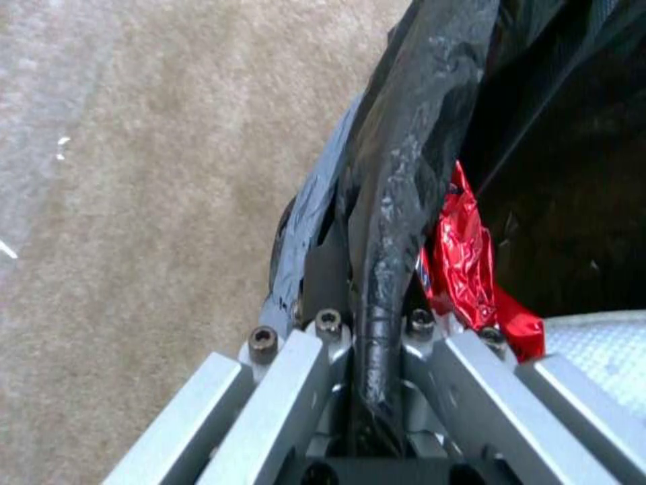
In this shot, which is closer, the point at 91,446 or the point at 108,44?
the point at 91,446

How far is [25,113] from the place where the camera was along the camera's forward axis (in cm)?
32.7

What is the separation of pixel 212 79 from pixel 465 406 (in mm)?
399

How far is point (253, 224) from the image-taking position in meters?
0.370

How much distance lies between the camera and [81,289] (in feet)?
1.009

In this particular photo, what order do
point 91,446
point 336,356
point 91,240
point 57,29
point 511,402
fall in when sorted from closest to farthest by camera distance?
point 511,402, point 336,356, point 91,446, point 91,240, point 57,29

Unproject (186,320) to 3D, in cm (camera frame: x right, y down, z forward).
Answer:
(-13.5, 5.8, 32.8)

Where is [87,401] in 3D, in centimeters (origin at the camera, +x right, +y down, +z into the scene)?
(-20.8, 10.6, 29.1)

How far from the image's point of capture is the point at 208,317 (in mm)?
335

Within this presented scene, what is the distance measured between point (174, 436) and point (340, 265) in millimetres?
65

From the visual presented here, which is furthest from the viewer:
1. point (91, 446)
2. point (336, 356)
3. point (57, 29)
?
point (57, 29)

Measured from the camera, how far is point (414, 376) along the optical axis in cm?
9.3

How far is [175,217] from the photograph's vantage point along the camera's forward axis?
34.7 centimetres

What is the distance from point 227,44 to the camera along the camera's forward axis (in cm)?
41.2

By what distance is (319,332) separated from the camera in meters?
0.094

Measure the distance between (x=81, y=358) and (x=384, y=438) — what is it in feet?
1.042

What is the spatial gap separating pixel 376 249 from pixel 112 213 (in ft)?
1.085

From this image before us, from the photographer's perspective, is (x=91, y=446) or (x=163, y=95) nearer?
(x=91, y=446)

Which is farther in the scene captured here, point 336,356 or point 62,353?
point 62,353

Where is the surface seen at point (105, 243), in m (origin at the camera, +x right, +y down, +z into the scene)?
(-0.213, 0.001, 0.322)

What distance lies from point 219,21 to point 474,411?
0.449 meters

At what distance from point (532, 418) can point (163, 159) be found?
375mm

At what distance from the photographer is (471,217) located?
13.5 cm
